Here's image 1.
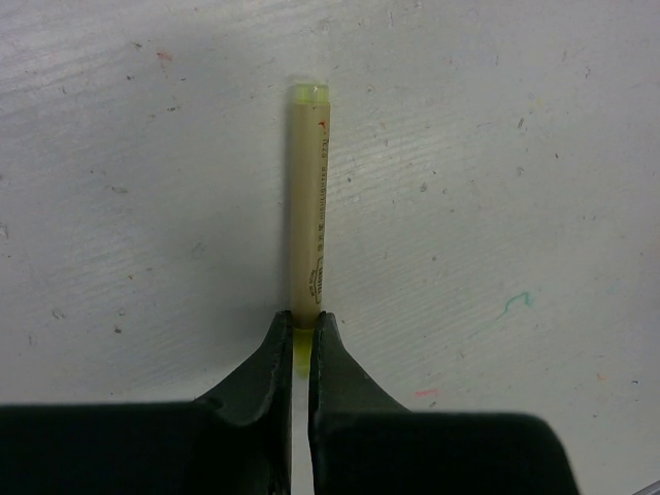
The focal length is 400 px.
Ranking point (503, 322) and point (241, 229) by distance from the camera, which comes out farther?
point (503, 322)
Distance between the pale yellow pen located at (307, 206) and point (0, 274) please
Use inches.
3.7 in
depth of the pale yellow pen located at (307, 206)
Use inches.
5.1 in
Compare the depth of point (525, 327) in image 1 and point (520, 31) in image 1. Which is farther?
point (525, 327) in image 1
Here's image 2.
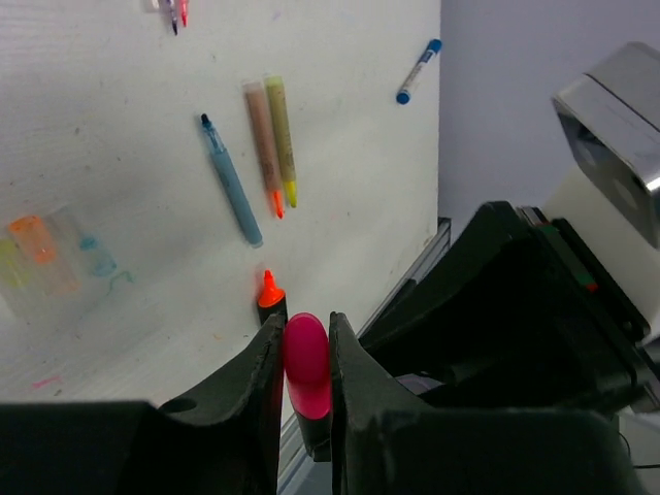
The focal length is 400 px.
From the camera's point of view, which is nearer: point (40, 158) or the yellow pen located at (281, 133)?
point (40, 158)
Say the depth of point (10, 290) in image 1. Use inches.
4.8 in
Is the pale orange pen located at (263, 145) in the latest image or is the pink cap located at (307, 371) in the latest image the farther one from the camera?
the pale orange pen
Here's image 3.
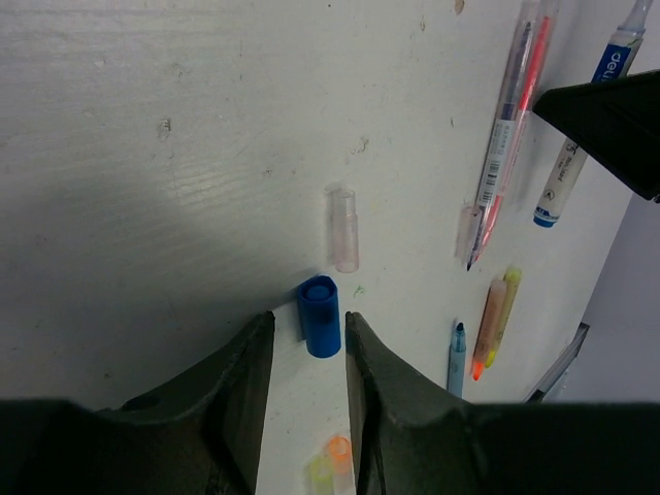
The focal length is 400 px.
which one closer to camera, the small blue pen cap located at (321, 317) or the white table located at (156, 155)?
the white table
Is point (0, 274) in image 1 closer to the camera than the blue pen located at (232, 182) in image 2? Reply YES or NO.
YES
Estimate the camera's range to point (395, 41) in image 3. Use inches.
5.6 in
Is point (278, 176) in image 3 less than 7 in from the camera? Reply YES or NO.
YES
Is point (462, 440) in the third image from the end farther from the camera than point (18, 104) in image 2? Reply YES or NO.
NO
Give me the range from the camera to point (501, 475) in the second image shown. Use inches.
1.2 in
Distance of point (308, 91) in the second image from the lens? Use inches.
13.6 in
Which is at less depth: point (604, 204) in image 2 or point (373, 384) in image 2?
point (373, 384) in image 2
